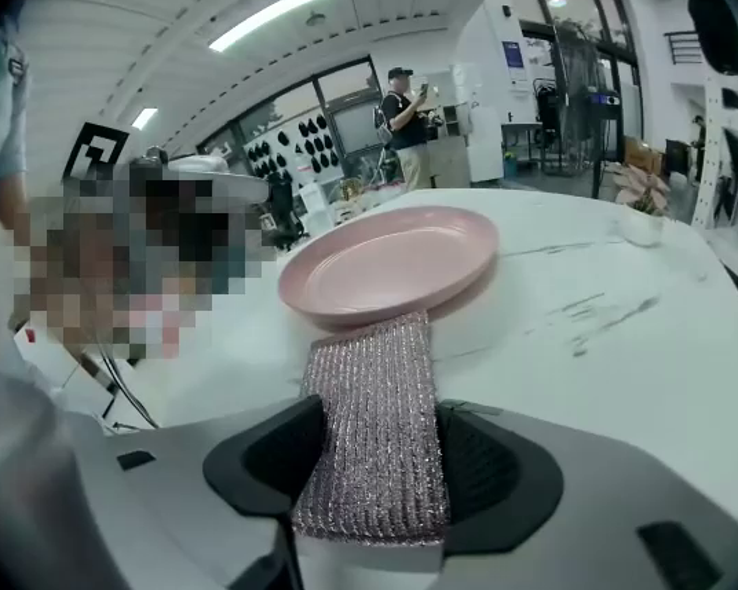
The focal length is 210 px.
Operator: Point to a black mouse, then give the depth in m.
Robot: The camera can't see the black mouse from here.
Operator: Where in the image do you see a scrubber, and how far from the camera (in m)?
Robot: (x=368, y=370), 0.13 m
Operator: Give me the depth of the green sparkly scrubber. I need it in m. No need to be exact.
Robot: I can't tell, because I don't see any green sparkly scrubber.
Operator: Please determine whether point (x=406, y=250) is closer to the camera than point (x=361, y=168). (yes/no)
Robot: yes
